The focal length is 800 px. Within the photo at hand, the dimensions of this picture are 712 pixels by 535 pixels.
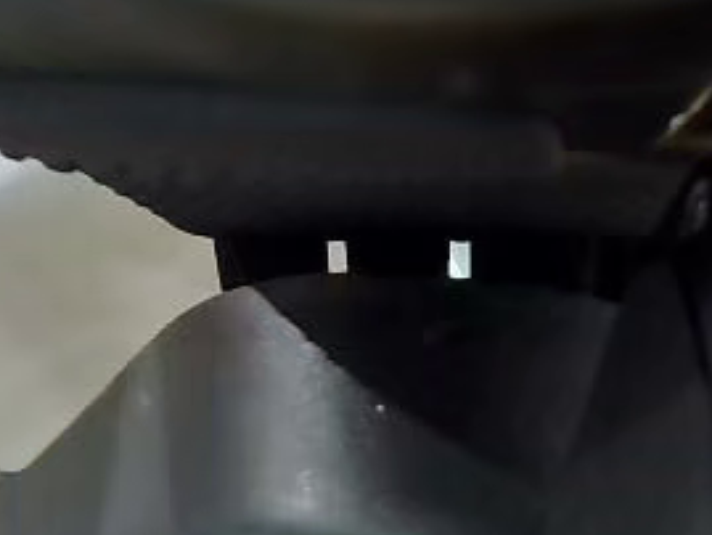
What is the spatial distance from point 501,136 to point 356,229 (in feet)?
0.137

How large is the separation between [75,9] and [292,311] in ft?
0.175

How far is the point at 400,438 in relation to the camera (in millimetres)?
91

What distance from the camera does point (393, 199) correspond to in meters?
0.083

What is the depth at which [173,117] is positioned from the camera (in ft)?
0.202

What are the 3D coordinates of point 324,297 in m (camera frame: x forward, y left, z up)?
(0.104, 0.004, -0.004)

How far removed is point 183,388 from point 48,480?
0.112 ft

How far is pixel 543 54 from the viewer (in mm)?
51

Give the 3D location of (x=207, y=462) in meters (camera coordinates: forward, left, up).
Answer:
(0.094, 0.017, -0.023)

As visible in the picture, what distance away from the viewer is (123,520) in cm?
10.2

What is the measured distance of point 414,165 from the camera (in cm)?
6.2

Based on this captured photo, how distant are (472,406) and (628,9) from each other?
0.180 feet

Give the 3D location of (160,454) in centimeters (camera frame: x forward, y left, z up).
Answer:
(10.1, 2.4, -2.3)

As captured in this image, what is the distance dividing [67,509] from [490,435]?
6.2 cm

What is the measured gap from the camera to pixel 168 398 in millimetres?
104

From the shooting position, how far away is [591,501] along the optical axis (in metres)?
0.065

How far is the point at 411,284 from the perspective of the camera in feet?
0.341
